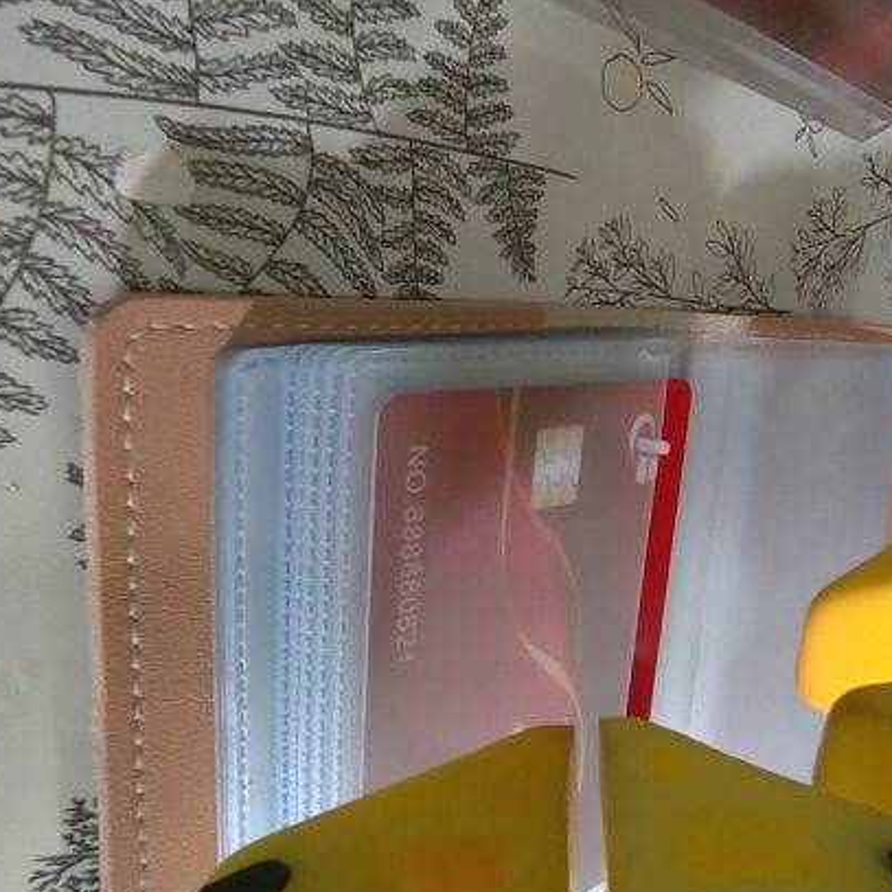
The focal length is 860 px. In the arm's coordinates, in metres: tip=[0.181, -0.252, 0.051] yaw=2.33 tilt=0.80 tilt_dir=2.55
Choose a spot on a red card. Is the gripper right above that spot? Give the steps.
Red card: pixel (513, 520)
Going straight down, the gripper lands at: (462, 685)
Offset right in the image ≈ 0.009 m
Offset up in the image ≈ 0.020 m
Image right, in the arm's axes = (cos(yaw), sin(yaw)) = (cos(2.33), sin(2.33)) = (-0.688, 0.725)
Image up, in the arm's axes = (-sin(yaw), cos(yaw)) = (-0.725, -0.688)
Move = offset right × image right + offset up × image up = 0.009 × (-0.688, 0.725) + 0.020 × (-0.725, -0.688) = (-0.021, -0.007) m
New position = tip + move = (0.181, -0.252) + (-0.021, -0.007) = (0.160, -0.259) m
Distance to move = √((-0.021)² + (-0.007)²) = 0.022 m
Lined up (within 0.02 m)? 0.022 ≥ 0.02, so no
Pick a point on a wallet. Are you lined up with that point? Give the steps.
Wallet: pixel (402, 535)
Going straight down, the gripper lands at: (462, 685)
Offset right in the image ≈ -0.007 m
Offset up in the image ≈ 0.023 m
Image right, in the arm's axes = (cos(yaw), sin(yaw)) = (cos(2.33), sin(2.33)) = (-0.688, 0.725)
Image up, in the arm's axes = (-sin(yaw), cos(yaw)) = (-0.725, -0.688)
Move = offset right × image right + offset up × image up = -0.007 × (-0.688, 0.725) + 0.023 × (-0.725, -0.688) = (-0.012, -0.021) m
New position = tip + move = (0.181, -0.252) + (-0.012, -0.021) = (0.169, -0.273) m
Distance to move = √((-0.012)² + (-0.021)²) = 0.024 m
Lined up (within 0.02 m)? 0.024 ≥ 0.02, so no
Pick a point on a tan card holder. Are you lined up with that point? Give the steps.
Tan card holder: pixel (154, 349)
Going straight down, the gripper lands at: (462, 685)
Offset right in the image ≈ -0.028 m
Offset up in the image ≈ 0.046 m
Image right, in the arm's axes = (cos(yaw), sin(yaw)) = (cos(2.33), sin(2.33)) = (-0.688, 0.725)
Image up, in the arm's axes = (-sin(yaw), cos(yaw)) = (-0.725, -0.688)
Move = offset right × image right + offset up × image up = -0.028 × (-0.688, 0.725) + 0.046 × (-0.725, -0.688) = (-0.014, -0.052) m
New position = tip + move = (0.181, -0.252) + (-0.014, -0.052) = (0.167, -0.304) m
Distance to move = √((-0.014)² + (-0.052)²) = 0.054 m
Lined up (within 0.02 m)? 0.054 ≥ 0.02, so no
